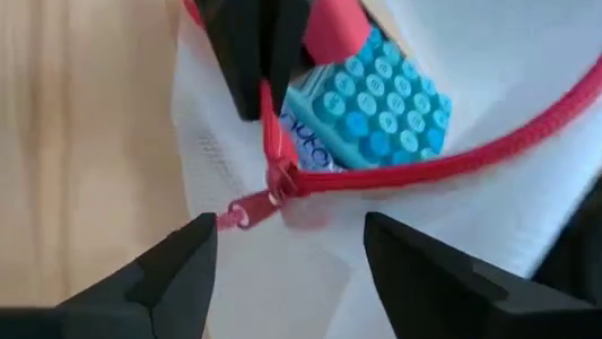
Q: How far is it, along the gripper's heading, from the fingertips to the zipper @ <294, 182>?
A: Approx. 0.006 meters
